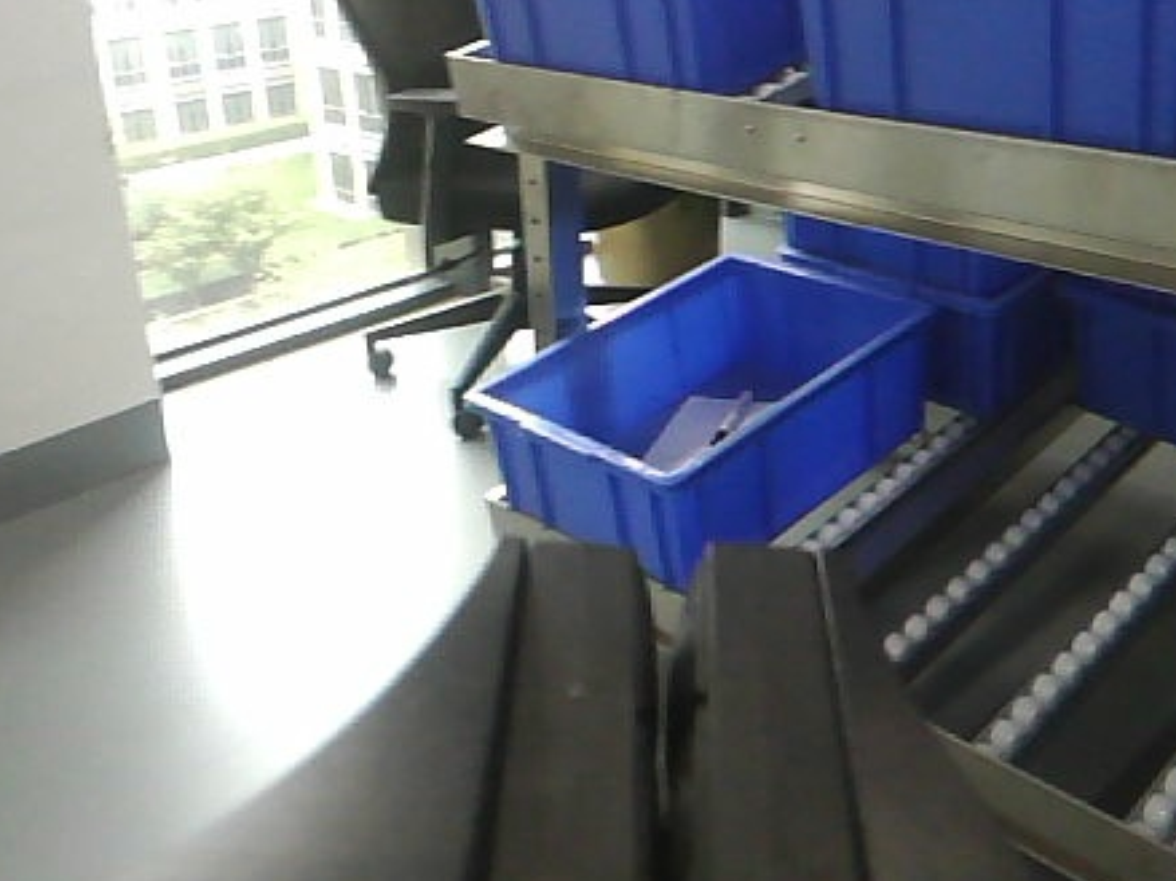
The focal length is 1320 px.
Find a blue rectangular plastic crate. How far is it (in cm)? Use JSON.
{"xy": [847, 362], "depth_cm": 143.4}
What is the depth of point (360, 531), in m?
1.930
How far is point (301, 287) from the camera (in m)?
2.652
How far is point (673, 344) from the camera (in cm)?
172.0
